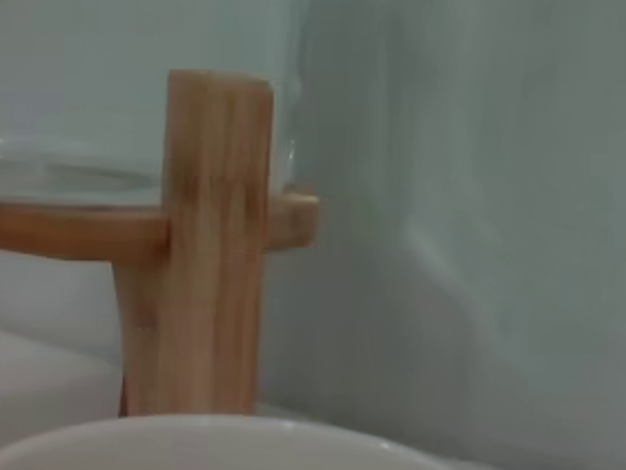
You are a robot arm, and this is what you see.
Q: Say which is more distant from the camera: the point at x=428, y=145 or the point at x=192, y=243.
A: The point at x=428, y=145.
Q: For the point at x=553, y=125 and the point at x=281, y=399, whose distance to the camera is larger?
A: The point at x=281, y=399.
Q: How far is the point at x=281, y=399 located from the point at x=515, y=451, in centimeters?
A: 11.2 centimeters.
Q: Measure how far the point at x=411, y=235 and the point at x=513, y=266 are from each other. Use centimeters.
A: 4.7 centimeters.
Q: How far away does the point at x=513, y=266 sit from the point where this was shot, in centimeters?
A: 50.1 centimeters.
Q: So how far is the point at x=192, y=243 from the point at x=553, y=125, in centimeters?
A: 17.4 centimeters.
